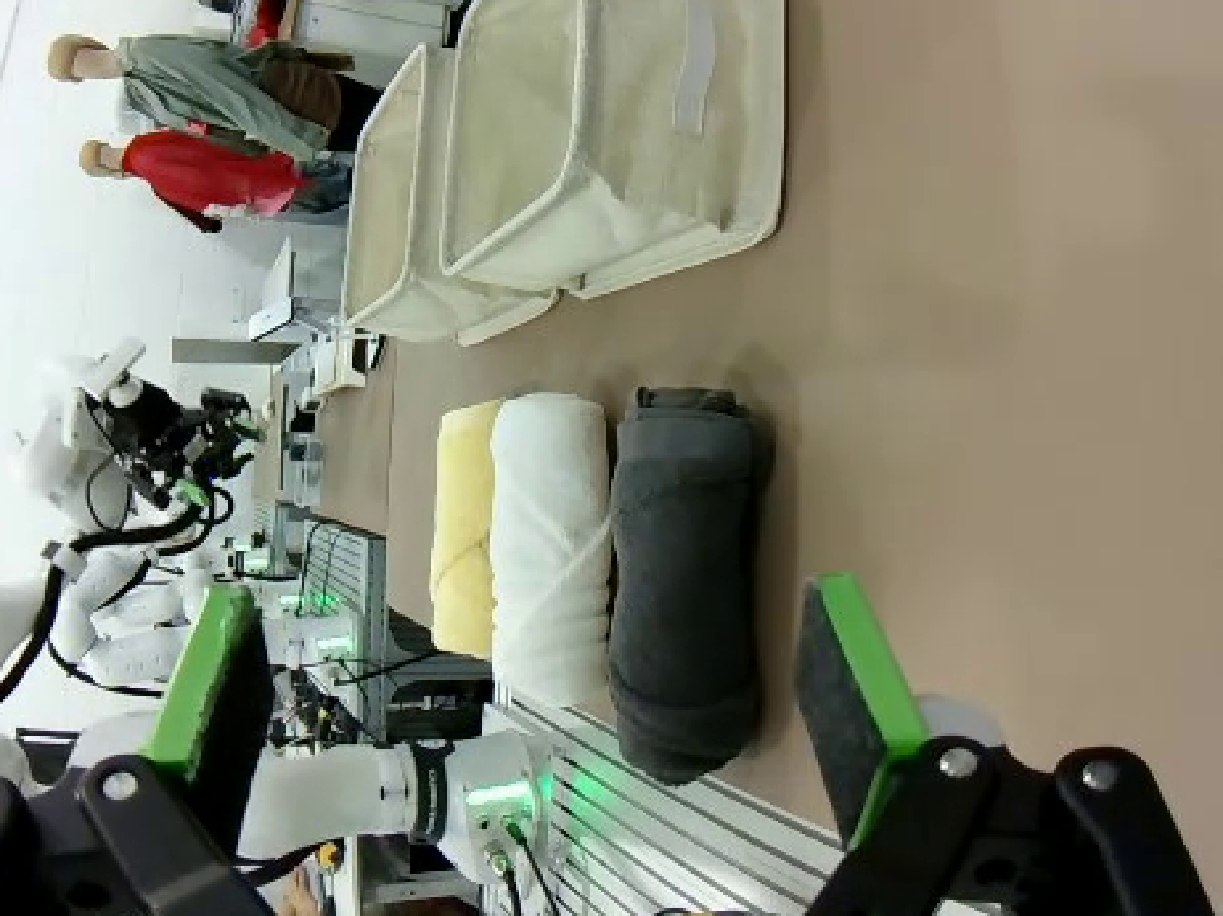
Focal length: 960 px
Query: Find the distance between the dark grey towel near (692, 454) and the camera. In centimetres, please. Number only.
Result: 48.6
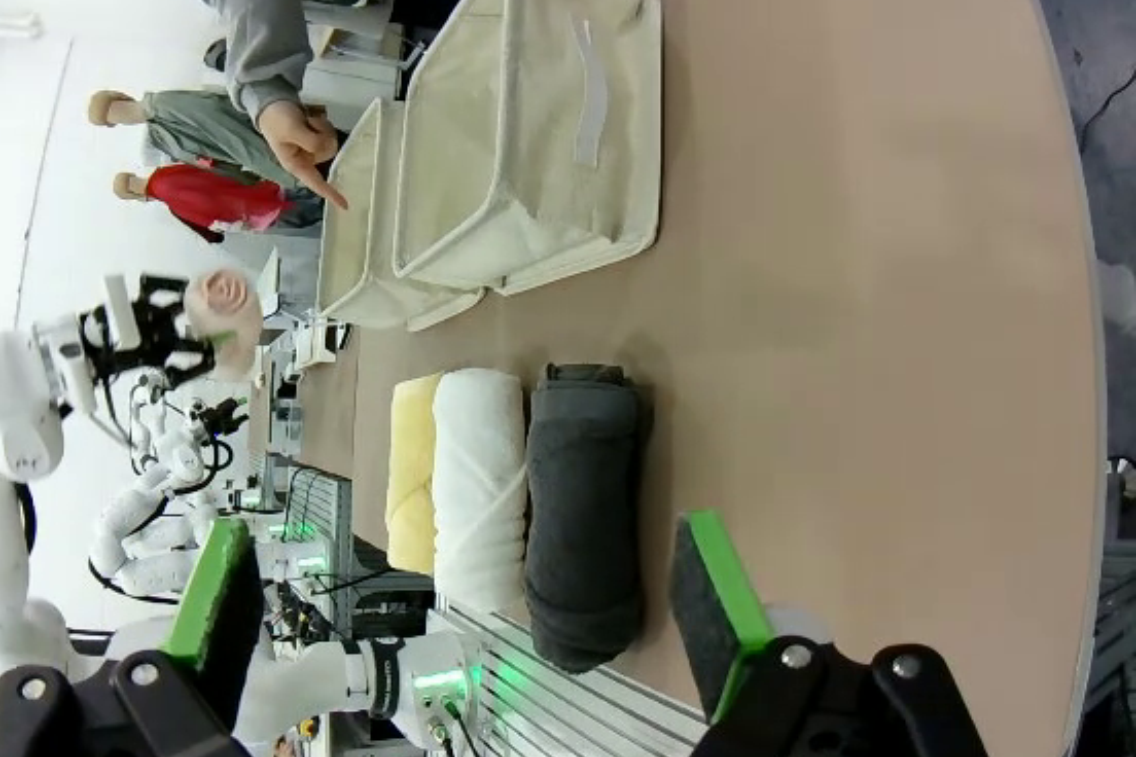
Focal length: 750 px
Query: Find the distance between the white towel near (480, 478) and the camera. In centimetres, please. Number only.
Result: 64.0
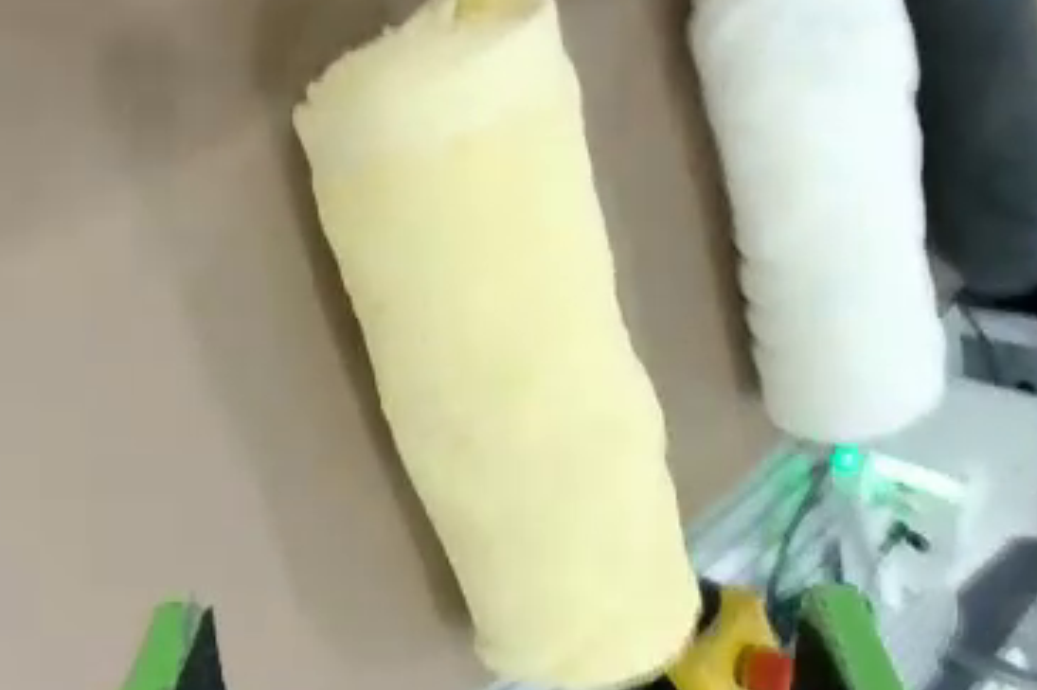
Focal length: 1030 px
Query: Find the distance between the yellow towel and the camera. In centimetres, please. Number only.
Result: 25.5
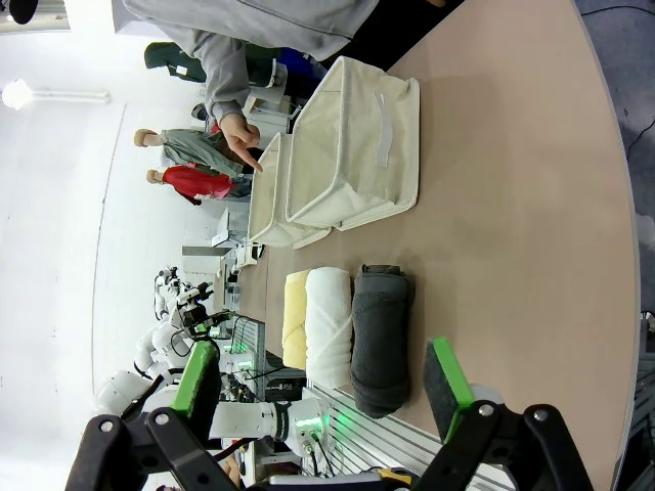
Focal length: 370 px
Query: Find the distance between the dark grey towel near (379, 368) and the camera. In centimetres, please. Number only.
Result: 47.0
